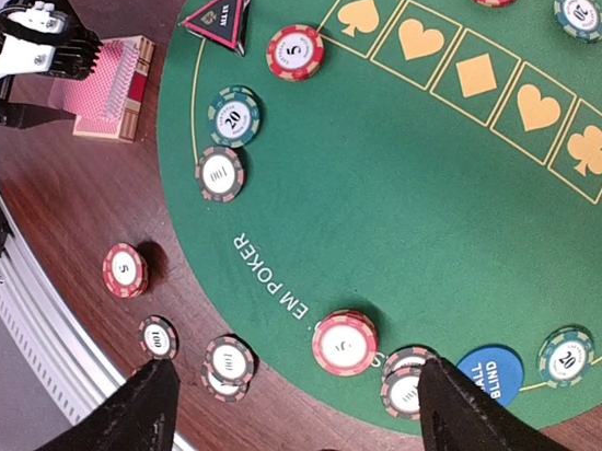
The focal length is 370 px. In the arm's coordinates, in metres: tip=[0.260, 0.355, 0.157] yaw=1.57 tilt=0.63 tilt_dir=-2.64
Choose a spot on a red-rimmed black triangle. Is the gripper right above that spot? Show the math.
Red-rimmed black triangle: pixel (219, 23)
Going straight down, the gripper lands at: (370, 298)
Gap right in the image ≈ -0.102 m
Gap up in the image ≈ 0.200 m
Image right, in the arm's axes = (cos(yaw), sin(yaw)) = (cos(1.57), sin(1.57)) = (0.001, 1.000)
Image up, in the arm's axes = (-sin(yaw), cos(yaw)) = (-1.000, 0.001)
Move = gap right * image right + gap up * image up = -0.102 * (0.001, 1.000) + 0.200 * (-1.000, 0.001) = (-0.200, -0.102) m
Goal = tip + move = (0.260, 0.355) + (-0.200, -0.102) = (0.060, 0.253) m
Distance to move = sqrt((-0.200)^2 + (-0.102)^2) = 0.225 m
Lined up (within 0.02 m)? 0.225 >= 0.02, so no
